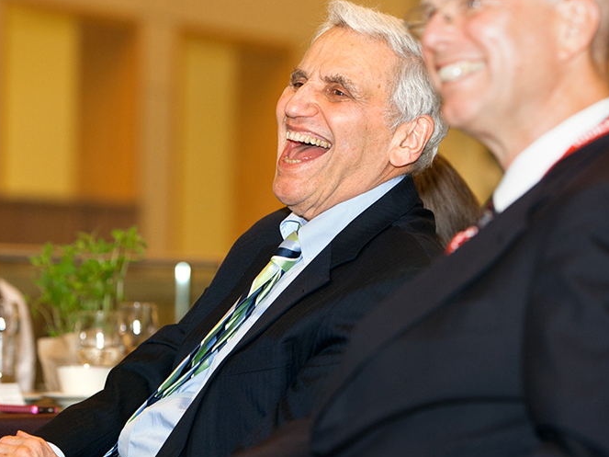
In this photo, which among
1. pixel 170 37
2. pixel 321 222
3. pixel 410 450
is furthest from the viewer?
pixel 170 37

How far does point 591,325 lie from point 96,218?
8301mm

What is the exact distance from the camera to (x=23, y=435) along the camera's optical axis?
6.56 ft

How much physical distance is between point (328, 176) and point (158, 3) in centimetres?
797

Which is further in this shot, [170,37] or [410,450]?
[170,37]

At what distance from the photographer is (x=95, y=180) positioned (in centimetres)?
1012

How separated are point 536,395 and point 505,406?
0.28ft

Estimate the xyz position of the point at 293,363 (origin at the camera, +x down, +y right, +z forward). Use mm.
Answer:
(245, -20, 1842)

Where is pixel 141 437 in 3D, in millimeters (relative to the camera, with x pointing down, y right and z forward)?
(417, -325, 2030)

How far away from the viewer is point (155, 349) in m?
2.37

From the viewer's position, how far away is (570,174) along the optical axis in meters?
1.32

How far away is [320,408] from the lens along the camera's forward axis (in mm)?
1382

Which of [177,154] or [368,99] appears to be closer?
[368,99]

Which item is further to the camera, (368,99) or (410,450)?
(368,99)

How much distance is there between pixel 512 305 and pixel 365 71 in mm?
1071

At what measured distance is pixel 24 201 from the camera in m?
8.52

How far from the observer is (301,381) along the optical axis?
1749 mm

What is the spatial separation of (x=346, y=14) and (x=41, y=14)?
7.60 m

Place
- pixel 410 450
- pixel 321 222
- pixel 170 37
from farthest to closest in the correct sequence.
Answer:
pixel 170 37 → pixel 321 222 → pixel 410 450

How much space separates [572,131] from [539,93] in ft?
0.23

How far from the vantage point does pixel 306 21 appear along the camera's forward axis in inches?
422

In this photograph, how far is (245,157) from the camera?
1147cm

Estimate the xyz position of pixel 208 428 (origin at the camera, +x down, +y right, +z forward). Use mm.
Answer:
(367, -177, 1865)
